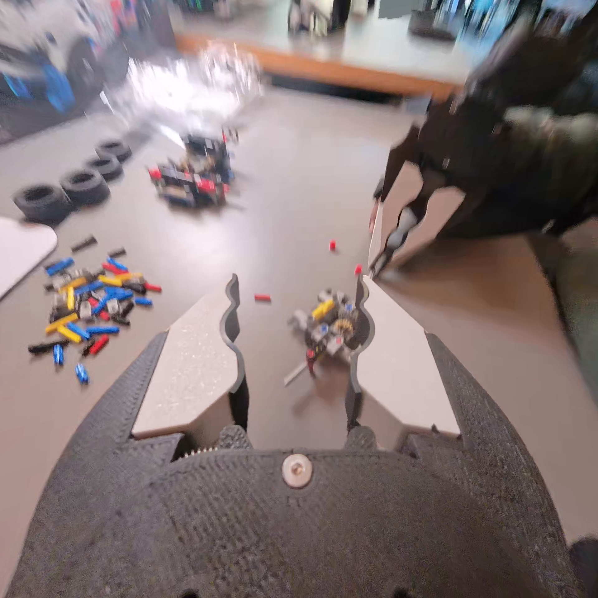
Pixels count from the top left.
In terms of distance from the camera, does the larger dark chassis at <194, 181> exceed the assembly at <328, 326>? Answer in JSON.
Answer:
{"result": true}
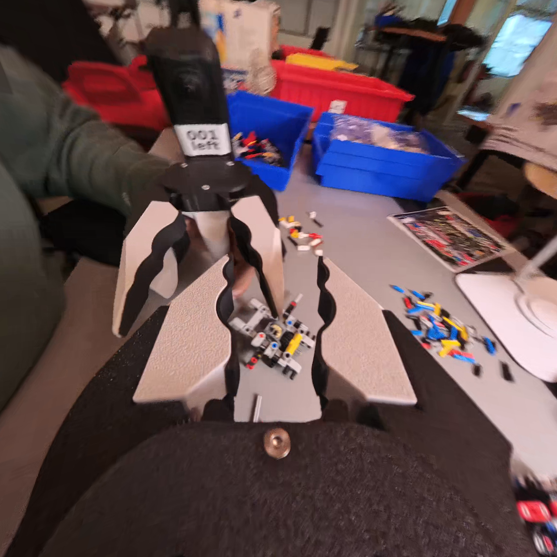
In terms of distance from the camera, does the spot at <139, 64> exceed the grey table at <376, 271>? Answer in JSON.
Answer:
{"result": true}
